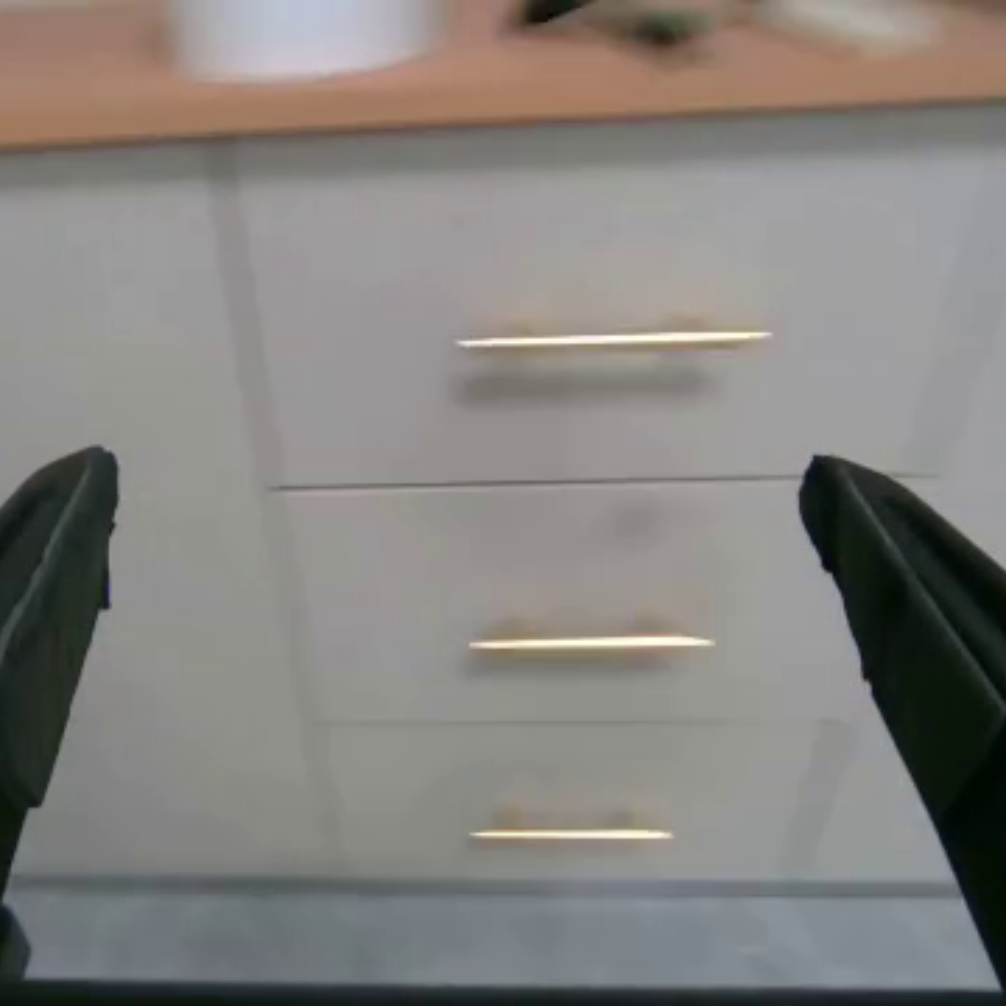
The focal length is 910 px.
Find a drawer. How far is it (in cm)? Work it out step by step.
Pixel: (697, 783)
Edges: (339, 804), (798, 801)
Apparent size = √((798 − 339)² + (804 − 801)²) = 459 px
Real size ≈ 41.2 cm
Distance from the camera = focal length × real size / apparent size = 910 × 41.2 / 459 = 81.7 cm
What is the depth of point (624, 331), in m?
0.54
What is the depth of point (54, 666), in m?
0.11
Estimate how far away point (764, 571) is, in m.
0.65
